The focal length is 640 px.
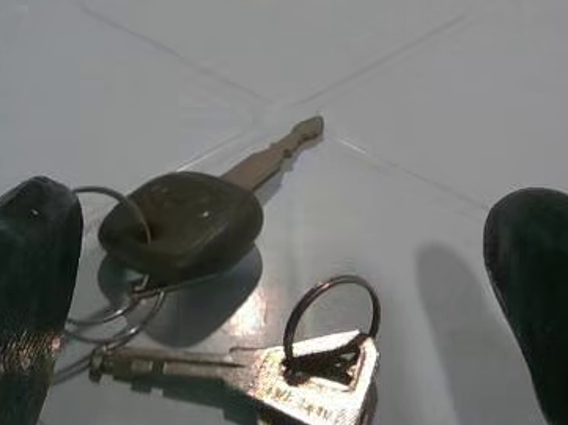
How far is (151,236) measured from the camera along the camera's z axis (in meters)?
0.127

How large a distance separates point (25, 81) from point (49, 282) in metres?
0.126

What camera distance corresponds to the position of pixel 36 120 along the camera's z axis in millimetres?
176

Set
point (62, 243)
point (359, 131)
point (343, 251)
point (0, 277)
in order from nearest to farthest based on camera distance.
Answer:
1. point (0, 277)
2. point (62, 243)
3. point (343, 251)
4. point (359, 131)

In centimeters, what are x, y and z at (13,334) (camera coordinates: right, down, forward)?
(-3.2, 1.4, 7.3)

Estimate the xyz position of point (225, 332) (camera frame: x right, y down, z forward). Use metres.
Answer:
(-0.012, 0.024, 0.129)

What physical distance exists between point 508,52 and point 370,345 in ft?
0.434

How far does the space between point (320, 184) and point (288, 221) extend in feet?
0.051

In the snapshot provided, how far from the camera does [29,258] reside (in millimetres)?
78

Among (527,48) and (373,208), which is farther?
(527,48)

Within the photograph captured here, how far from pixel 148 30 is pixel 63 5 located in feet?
0.128

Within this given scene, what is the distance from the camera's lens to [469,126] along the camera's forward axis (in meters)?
0.183

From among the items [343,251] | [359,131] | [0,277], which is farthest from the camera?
[359,131]

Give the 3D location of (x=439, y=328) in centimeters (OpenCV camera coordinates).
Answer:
(3.1, 2.3, 13.3)

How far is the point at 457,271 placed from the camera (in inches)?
5.65

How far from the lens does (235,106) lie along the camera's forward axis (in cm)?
18.6

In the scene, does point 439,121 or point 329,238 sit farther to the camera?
point 439,121

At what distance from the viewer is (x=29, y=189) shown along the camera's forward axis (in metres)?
0.094

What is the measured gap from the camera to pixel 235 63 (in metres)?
0.203

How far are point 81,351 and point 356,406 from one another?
0.054m

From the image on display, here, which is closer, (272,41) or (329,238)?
(329,238)

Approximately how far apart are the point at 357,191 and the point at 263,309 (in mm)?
43

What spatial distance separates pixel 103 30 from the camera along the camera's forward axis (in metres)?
0.215
